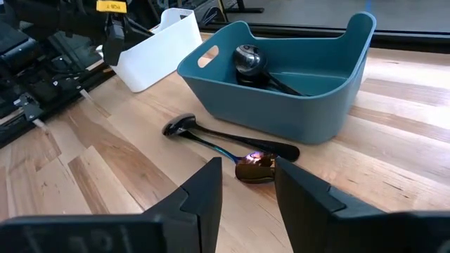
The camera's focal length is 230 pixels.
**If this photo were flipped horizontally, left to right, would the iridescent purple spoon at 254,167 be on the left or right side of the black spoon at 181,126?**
Left.

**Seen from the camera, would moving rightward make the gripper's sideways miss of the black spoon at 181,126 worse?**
Yes.

